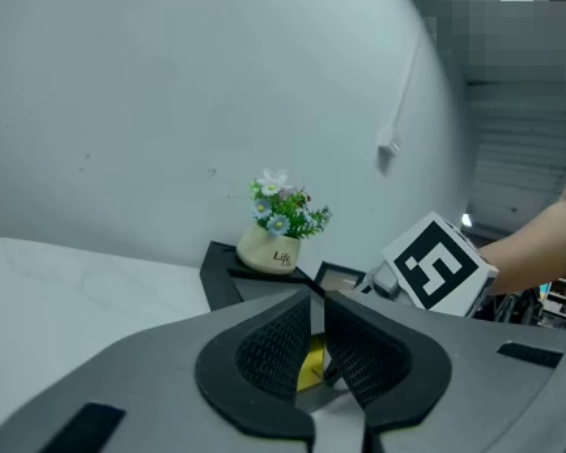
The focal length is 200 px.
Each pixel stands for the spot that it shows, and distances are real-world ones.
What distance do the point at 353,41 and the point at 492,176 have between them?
3296mm

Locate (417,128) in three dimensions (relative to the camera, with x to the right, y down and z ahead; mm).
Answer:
(645, -464, 739)

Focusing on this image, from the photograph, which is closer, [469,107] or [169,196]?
[169,196]

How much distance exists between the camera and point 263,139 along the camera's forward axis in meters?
0.428

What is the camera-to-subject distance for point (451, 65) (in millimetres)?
796

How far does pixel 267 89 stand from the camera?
0.389 metres

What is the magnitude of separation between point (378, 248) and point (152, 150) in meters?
0.876

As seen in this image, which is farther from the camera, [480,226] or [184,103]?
[480,226]

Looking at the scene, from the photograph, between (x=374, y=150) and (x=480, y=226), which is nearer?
(x=374, y=150)

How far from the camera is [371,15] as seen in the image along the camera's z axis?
1.372 ft

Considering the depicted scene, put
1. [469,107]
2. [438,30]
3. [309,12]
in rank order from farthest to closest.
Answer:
1. [469,107]
2. [438,30]
3. [309,12]

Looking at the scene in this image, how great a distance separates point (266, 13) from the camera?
1.015 feet

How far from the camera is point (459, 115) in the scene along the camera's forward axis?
1022mm

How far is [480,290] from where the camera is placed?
9.0 centimetres

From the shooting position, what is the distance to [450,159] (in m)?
1.083

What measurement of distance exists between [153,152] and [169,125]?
0.189ft

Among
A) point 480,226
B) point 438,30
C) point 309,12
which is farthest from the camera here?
point 480,226

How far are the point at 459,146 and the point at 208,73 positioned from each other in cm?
183.7

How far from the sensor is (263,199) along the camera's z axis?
1.090 feet

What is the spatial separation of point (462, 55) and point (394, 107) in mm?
1301

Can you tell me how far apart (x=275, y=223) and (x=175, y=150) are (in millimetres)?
245

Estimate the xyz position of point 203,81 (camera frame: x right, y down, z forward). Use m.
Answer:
(-0.171, -0.282, 0.325)

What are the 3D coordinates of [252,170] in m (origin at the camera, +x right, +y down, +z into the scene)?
(-0.071, -0.127, 0.441)
